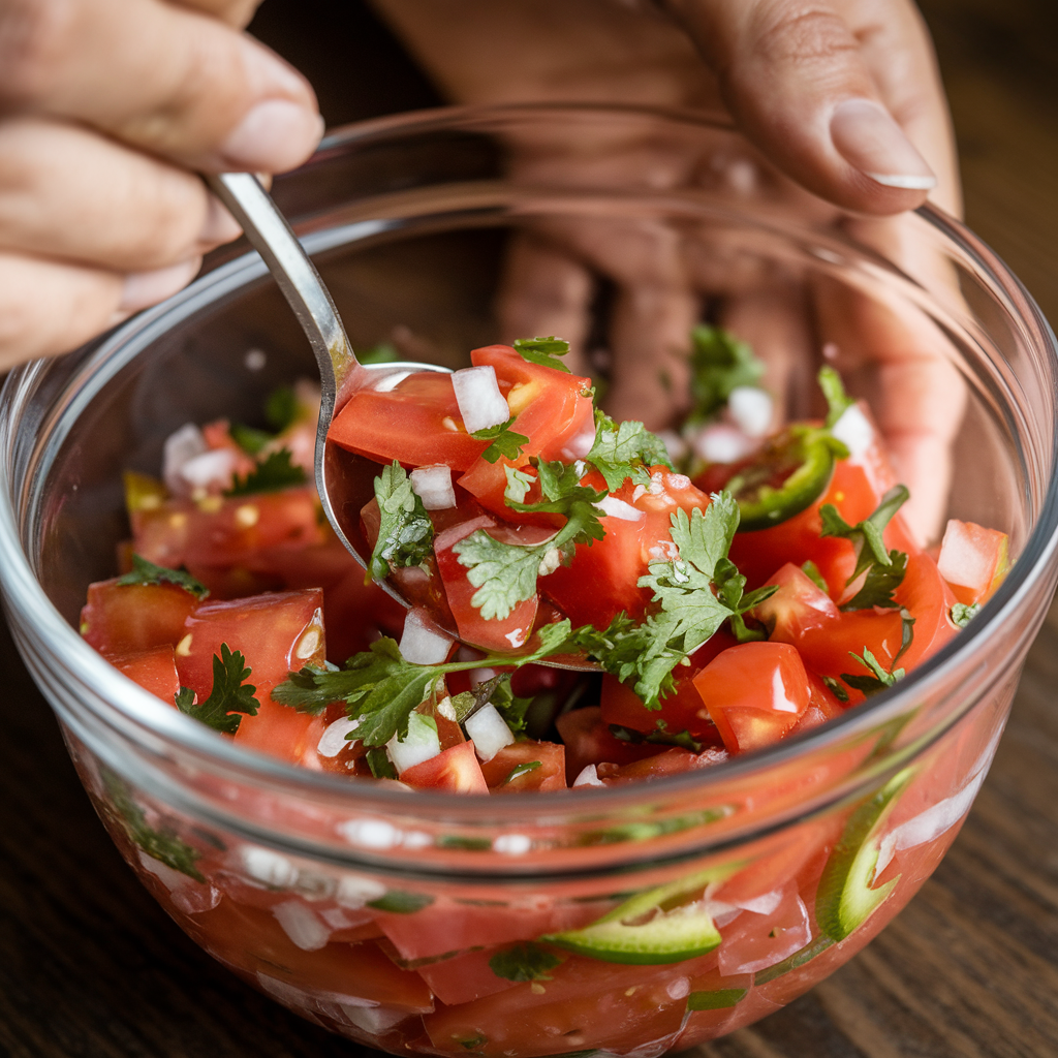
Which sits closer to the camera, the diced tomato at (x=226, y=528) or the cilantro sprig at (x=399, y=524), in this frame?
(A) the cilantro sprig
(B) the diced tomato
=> A
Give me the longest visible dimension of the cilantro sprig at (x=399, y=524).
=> 1.5 cm.
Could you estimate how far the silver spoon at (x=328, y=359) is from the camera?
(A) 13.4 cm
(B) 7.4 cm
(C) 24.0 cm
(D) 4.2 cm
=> C
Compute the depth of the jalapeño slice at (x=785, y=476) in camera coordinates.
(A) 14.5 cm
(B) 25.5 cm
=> B
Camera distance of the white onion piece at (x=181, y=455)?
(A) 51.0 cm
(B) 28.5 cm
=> B
